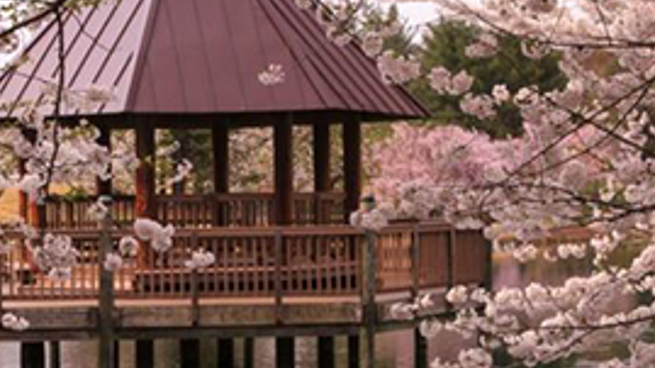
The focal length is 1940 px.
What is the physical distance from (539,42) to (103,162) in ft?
6.41

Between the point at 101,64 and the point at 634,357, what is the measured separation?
520 inches

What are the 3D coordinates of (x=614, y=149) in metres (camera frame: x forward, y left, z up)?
(9.90, -1.44, 0.17)

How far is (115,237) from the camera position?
20790 mm

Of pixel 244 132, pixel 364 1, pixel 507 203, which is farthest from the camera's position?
pixel 244 132

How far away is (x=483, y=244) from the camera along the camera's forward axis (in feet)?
76.3

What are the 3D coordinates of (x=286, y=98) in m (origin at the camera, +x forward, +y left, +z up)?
(21.83, 0.47, 0.96)

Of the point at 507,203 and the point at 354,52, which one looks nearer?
the point at 507,203

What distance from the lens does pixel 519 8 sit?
10.2 m

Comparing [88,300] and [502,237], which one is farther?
[88,300]

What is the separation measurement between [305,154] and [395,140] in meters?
9.18

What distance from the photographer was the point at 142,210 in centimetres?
2168

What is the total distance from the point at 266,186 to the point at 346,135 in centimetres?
1503

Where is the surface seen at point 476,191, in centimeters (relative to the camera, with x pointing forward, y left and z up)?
(727, -55, -3)

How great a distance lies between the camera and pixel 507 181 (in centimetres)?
684

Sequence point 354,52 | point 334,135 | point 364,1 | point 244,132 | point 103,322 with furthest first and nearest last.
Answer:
point 334,135 > point 244,132 > point 354,52 > point 103,322 > point 364,1

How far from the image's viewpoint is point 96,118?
22778 mm

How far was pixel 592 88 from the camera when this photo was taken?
8383 millimetres

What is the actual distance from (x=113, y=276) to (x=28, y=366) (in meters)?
3.22

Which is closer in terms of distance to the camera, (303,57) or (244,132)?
(303,57)

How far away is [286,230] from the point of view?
20.7 m

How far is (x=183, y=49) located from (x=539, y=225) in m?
14.4

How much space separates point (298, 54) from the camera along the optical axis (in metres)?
22.8
